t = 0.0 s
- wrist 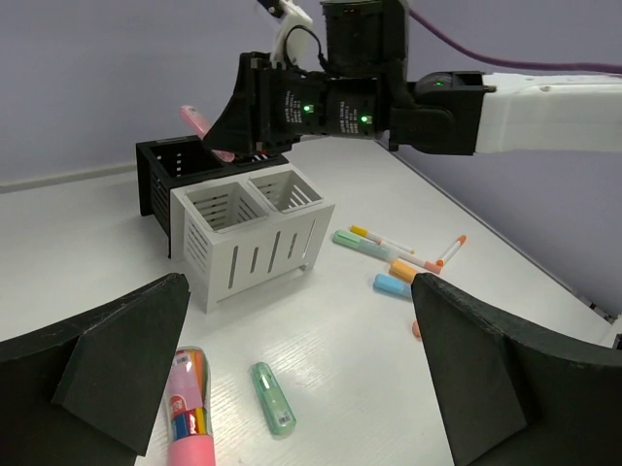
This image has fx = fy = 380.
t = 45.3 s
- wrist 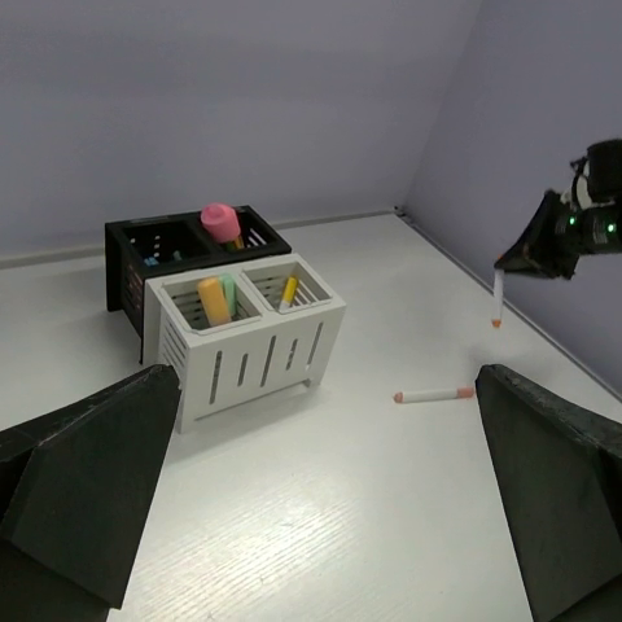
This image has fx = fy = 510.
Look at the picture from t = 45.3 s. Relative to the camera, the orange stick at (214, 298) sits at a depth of 0.515m.
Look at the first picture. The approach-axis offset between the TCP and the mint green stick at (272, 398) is 0.047m.
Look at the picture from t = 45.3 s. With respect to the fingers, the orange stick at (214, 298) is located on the left.
